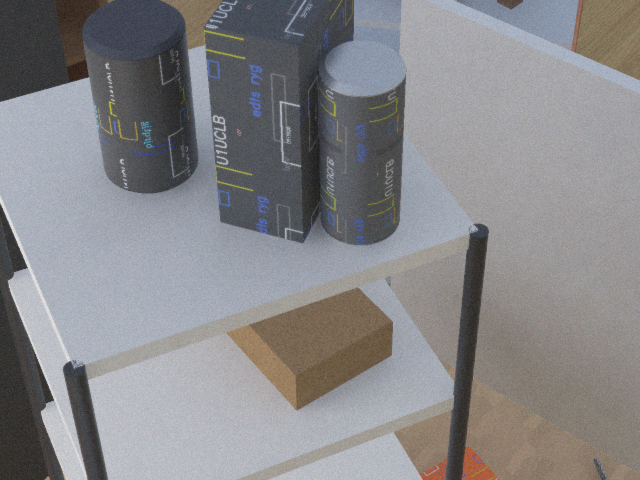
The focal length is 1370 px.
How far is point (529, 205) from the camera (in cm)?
166.5
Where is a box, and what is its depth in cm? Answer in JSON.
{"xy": [270, 108], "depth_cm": 83.0}
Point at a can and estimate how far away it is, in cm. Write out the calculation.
Pixel: (361, 141)
Endpoints: (319, 143), (402, 143)
Span in pixels = 402 - 319 = 83 px
True span ≈ 5.2 cm
Distance from the camera = focal length * true span / span in pixels = 1370 * 5.2 / 83 = 85.8 cm
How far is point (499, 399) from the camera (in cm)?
148.8
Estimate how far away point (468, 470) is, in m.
1.33
